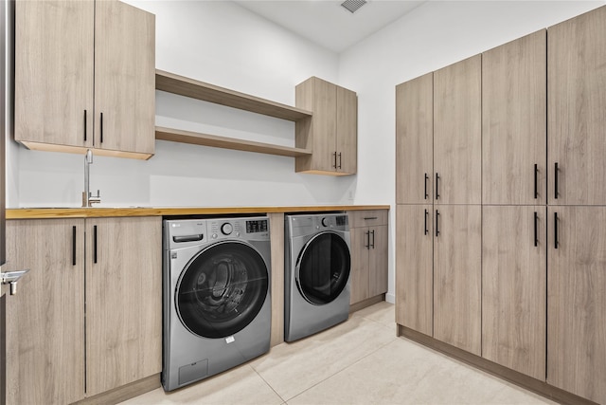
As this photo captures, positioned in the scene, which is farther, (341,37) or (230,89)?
(341,37)

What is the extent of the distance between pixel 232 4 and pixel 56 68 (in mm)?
1754

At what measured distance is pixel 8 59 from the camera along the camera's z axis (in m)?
1.51

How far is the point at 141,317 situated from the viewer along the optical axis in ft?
5.04

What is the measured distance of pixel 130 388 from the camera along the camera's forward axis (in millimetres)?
1551

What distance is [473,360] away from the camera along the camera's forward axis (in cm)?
187

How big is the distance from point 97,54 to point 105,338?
1.64m

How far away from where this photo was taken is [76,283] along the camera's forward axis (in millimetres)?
1370

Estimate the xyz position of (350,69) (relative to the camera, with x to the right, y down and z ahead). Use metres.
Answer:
(0.59, -1.65, 3.52)

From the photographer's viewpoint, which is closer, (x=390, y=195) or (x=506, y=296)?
(x=506, y=296)

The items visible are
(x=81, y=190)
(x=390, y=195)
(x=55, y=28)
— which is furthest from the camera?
(x=390, y=195)

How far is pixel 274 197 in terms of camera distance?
9.93 ft

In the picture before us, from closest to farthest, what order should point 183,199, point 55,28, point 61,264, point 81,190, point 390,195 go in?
point 61,264, point 55,28, point 81,190, point 183,199, point 390,195

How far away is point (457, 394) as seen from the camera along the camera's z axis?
1.61m

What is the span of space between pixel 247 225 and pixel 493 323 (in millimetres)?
1663

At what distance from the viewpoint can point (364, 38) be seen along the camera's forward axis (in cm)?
334

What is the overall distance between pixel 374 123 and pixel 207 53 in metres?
1.86

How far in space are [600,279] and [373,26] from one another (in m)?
2.97

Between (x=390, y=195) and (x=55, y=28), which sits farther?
(x=390, y=195)

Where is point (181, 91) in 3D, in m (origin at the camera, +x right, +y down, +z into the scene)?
(-1.01, -0.92, 2.34)

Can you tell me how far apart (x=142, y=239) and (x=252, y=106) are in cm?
165

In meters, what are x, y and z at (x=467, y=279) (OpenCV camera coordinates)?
(1.09, 0.51, 1.88)

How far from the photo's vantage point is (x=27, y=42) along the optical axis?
1.54m
